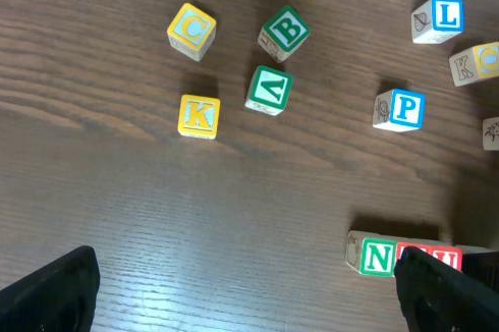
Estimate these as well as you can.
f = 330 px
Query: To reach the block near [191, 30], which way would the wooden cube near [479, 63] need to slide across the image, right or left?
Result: left
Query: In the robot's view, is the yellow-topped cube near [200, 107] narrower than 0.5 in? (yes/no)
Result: no
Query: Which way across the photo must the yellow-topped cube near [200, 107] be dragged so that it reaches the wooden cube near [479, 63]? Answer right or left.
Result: right
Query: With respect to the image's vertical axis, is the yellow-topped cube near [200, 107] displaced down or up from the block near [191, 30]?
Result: down
